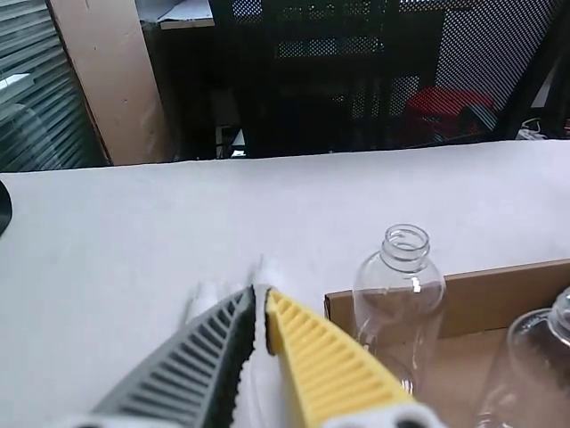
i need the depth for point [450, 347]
26.8 centimetres from the camera.

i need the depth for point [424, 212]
38.9 centimetres from the camera.

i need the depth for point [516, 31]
58.9 centimetres from the camera.

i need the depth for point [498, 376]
24.8 centimetres from the camera.

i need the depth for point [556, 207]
36.5 centimetres from the camera.

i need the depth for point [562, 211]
36.0 centimetres from the camera.

